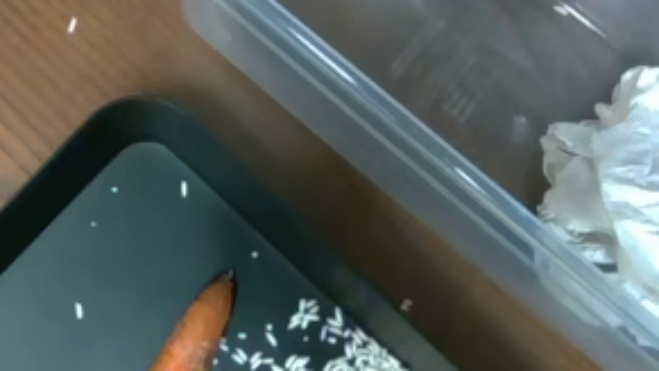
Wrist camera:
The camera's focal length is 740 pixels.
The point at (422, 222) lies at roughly 31.6cm from the camera.
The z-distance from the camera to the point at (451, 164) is 22.3cm.
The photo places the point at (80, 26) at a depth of 29.7cm.
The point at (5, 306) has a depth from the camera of 27.5cm.
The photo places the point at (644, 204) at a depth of 26.5cm.
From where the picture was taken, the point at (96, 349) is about 28.1cm away.
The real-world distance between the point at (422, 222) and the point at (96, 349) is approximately 14.2cm.
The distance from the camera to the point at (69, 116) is 29.2cm.
